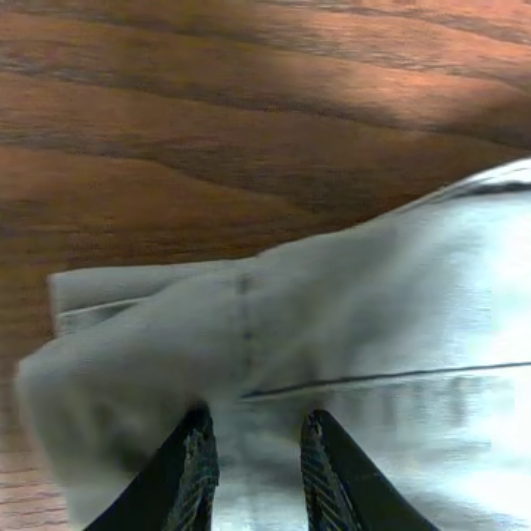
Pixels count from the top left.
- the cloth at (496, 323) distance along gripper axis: 2.9 centimetres
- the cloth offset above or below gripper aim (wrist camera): 0.8 centimetres up
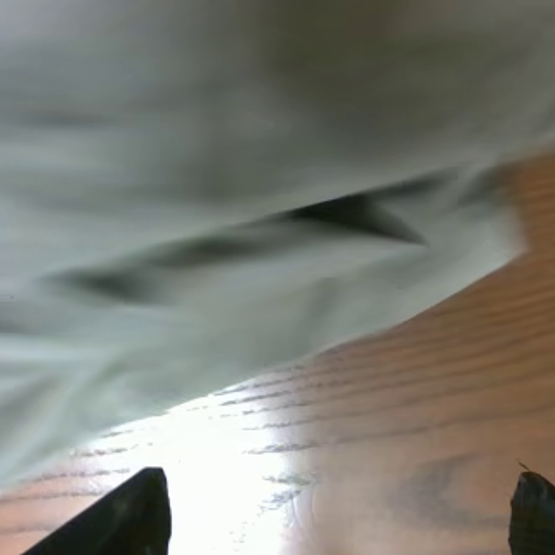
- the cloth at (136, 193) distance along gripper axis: 13.2 centimetres
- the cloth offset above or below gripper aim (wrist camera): 2.5 centimetres up
